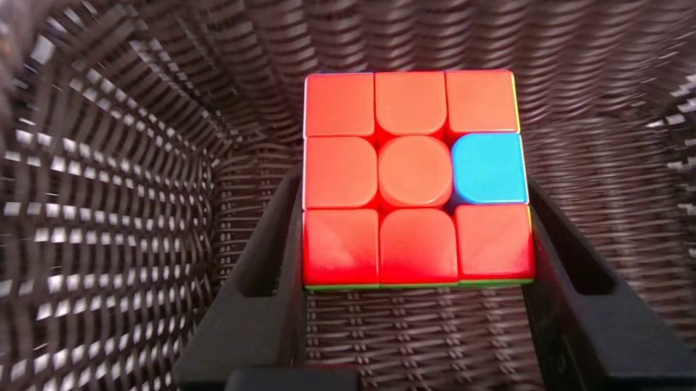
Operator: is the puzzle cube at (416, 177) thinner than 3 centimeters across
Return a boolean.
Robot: true
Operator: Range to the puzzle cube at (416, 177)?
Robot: about 10.7 centimeters
